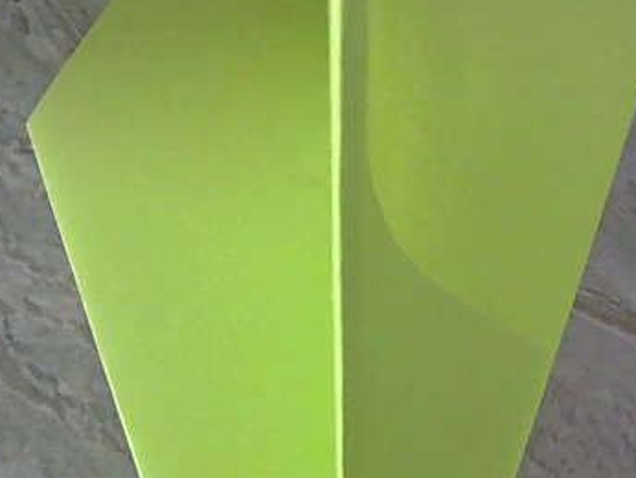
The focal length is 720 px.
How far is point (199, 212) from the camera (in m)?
0.114
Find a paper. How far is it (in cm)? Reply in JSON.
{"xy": [328, 140], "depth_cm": 12.0}
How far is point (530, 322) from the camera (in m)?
0.117
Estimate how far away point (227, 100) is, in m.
0.120
